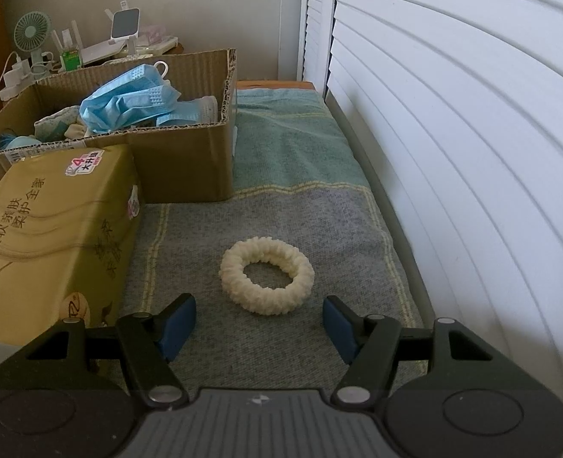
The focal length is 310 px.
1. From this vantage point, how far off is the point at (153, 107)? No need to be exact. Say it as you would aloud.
twenty-one centimetres
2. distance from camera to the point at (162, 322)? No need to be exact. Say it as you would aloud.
ten centimetres
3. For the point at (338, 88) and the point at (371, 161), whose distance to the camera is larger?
the point at (338, 88)
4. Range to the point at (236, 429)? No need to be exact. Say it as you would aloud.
five centimetres
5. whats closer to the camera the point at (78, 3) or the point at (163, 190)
the point at (163, 190)
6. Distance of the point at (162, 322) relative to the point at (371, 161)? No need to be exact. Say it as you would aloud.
twenty-three centimetres
